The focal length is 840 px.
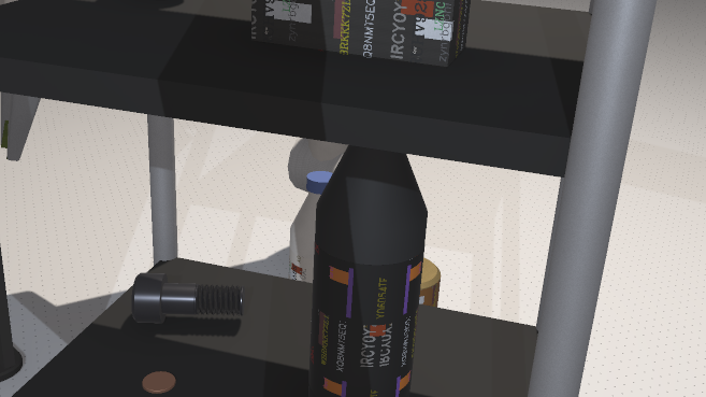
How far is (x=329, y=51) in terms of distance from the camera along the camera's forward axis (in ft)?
1.14

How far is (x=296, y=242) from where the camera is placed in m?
0.84

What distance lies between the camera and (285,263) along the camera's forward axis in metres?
1.07

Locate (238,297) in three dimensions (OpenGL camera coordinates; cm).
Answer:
(-7.2, -6.2, -52.5)

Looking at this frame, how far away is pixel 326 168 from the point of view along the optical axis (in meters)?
1.00

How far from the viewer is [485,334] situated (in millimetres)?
539

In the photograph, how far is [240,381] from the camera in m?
0.48

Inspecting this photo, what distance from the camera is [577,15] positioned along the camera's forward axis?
456 millimetres

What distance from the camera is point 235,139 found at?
148.0 centimetres

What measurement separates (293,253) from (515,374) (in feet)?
1.28

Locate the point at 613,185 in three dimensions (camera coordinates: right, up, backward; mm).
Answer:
(81, 4, -261)

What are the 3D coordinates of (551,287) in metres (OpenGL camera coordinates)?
(0.067, -0.030, -0.281)

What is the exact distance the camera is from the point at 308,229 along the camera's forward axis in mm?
836
